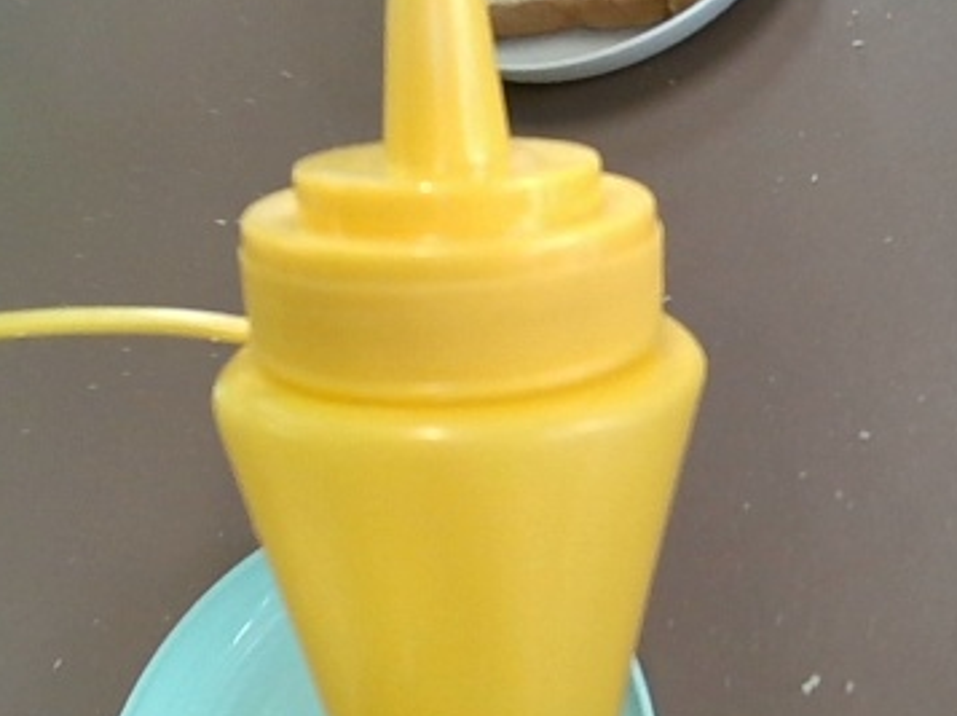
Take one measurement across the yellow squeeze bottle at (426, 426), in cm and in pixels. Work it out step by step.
Physical span ≈ 3.9 cm
Opposite edges: (220, 380), (673, 481)
Apparent span = √((673 - 220)² + (481 - 380)²) = 464 px
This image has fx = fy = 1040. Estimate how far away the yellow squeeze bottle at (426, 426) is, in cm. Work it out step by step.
Distance from the camera = focal length × physical span / apparent span = 1040 × 3.9 / 464 = 8.7 cm
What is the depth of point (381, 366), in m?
0.082
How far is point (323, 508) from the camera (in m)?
0.084
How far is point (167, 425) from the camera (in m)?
0.448
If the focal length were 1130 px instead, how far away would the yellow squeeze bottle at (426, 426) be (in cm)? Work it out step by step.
Distance from the camera = focal length × physical span / apparent span = 1130 × 3.9 / 464 = 9.5 cm
